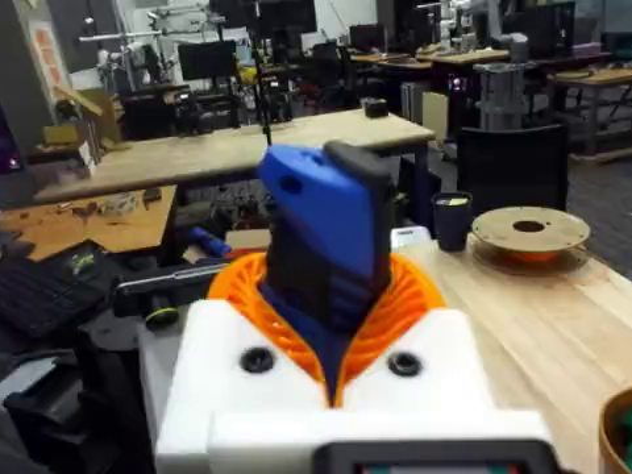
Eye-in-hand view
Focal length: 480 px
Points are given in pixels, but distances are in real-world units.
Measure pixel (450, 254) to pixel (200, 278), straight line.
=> 755 mm
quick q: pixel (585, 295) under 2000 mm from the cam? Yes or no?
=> yes
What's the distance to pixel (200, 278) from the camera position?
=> 291 mm
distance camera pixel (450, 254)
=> 965 mm
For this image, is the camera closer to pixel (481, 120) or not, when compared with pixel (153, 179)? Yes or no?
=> no
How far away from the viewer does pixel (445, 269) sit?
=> 916 mm
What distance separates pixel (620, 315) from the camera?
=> 720 mm
